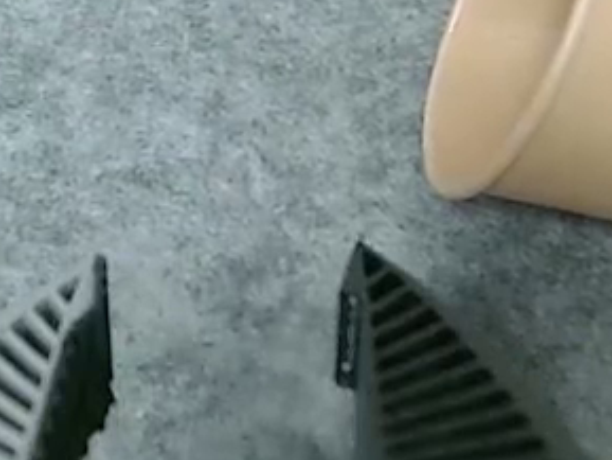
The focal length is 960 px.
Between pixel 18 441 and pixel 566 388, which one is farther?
pixel 566 388

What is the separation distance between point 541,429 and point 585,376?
0.09 metres

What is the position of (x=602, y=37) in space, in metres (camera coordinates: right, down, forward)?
(0.044, -0.029, 0.150)

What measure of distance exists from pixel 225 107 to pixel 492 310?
6.4 cm

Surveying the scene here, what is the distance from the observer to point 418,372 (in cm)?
11.0

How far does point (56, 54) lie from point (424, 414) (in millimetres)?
121

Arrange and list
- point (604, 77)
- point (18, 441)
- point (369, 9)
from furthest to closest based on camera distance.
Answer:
point (369, 9), point (604, 77), point (18, 441)

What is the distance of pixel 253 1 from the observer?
20.4cm

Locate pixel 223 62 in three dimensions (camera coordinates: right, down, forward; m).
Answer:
(-0.017, -0.035, 0.197)

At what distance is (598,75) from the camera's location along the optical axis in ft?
0.50

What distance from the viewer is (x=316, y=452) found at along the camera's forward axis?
0.17 m

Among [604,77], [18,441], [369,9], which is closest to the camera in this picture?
[18,441]

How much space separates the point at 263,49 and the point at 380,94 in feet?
0.09

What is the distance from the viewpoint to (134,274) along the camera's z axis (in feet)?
0.58

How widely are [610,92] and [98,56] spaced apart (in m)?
0.10

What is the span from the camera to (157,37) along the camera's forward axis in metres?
0.20

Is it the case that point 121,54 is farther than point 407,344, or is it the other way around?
point 121,54

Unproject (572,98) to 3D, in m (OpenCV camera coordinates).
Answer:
(0.040, -0.020, 0.153)

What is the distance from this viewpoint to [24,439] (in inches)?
3.66

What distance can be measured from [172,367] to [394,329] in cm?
6.7

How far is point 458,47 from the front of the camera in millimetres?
203

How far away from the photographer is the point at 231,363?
0.18m

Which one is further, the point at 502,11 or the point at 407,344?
the point at 502,11
